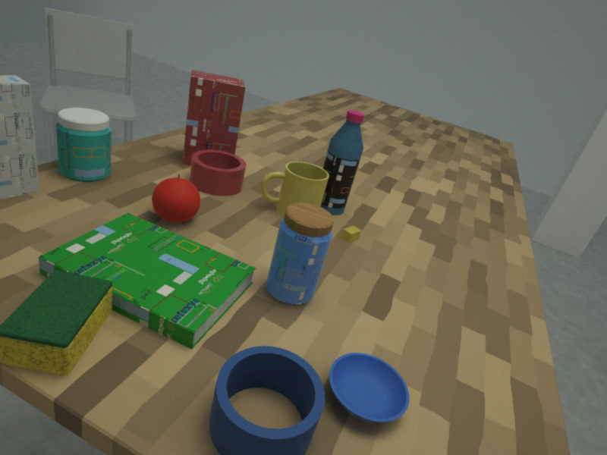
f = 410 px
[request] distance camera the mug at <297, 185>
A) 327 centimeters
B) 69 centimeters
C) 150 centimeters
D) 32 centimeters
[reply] B
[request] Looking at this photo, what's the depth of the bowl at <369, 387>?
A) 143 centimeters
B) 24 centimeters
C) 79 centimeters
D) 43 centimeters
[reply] D
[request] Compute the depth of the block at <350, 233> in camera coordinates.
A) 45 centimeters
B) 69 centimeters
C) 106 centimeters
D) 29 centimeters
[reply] B
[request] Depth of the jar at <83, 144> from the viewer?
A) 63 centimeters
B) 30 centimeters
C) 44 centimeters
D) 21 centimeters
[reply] A
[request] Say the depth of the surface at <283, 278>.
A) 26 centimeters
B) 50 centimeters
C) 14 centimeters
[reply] B
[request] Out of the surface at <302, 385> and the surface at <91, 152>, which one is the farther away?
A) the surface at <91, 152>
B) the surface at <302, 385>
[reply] A
